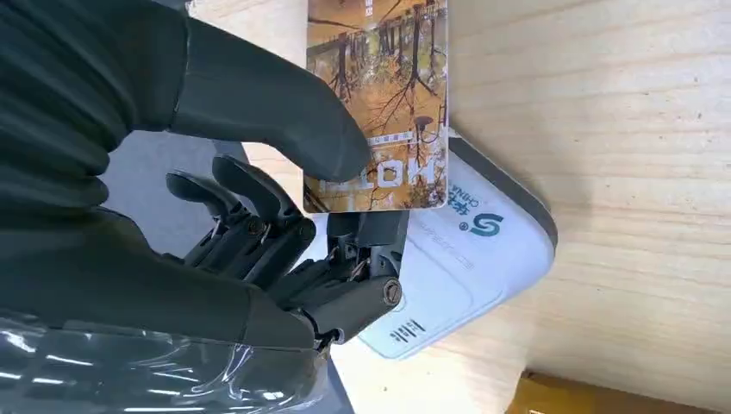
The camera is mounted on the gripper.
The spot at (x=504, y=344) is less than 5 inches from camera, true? no
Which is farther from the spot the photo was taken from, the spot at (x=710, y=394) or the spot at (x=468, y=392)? spot at (x=468, y=392)
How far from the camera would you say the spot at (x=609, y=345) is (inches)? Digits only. 7
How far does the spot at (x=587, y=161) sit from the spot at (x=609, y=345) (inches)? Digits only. 4
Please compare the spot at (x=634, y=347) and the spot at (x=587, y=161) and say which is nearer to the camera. spot at (x=587, y=161)
